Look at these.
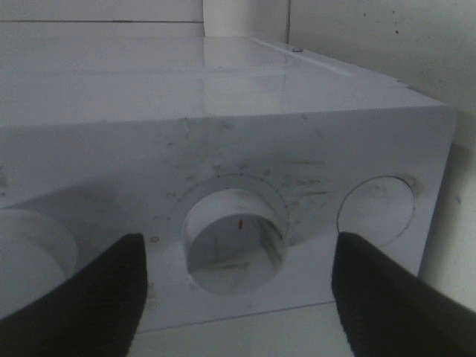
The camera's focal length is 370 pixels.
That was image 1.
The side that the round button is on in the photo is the right.
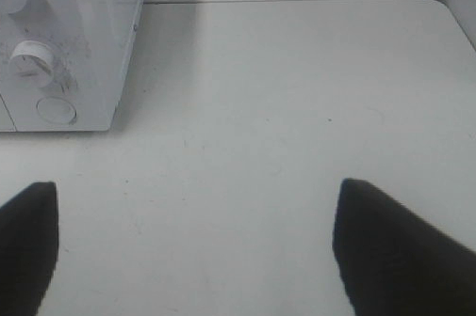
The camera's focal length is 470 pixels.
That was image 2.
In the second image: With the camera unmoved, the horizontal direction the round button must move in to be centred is right.
